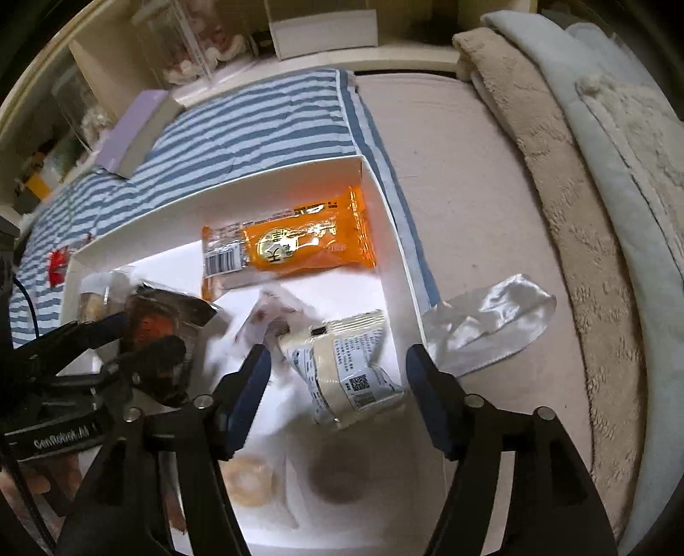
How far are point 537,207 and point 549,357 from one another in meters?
0.144

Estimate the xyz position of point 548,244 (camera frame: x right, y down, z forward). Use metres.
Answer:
(0.195, -0.033, 0.183)

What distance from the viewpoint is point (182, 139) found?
253mm

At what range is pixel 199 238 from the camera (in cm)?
19.7

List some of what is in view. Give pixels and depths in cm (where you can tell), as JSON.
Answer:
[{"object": "cream packet", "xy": [346, 372], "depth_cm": 13.7}, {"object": "bed", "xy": [462, 180], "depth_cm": 21.4}, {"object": "crumpled clear wrapper", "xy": [492, 325]}]

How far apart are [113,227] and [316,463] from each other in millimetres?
320

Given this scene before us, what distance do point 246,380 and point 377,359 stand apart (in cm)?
8.2

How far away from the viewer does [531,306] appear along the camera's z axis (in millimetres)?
147

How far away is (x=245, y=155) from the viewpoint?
0.749 feet

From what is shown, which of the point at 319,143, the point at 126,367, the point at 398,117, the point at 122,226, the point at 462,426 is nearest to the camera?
the point at 462,426

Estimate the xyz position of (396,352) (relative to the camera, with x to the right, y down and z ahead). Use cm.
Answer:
(3.7, 4.4, 15.5)

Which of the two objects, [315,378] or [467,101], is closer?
[315,378]

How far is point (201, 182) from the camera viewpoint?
0.224m

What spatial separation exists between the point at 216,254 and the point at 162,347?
0.252 ft

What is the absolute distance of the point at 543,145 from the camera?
164mm

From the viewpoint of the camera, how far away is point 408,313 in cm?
12.8

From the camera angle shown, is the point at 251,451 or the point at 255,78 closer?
the point at 251,451

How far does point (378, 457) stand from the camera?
0.440ft
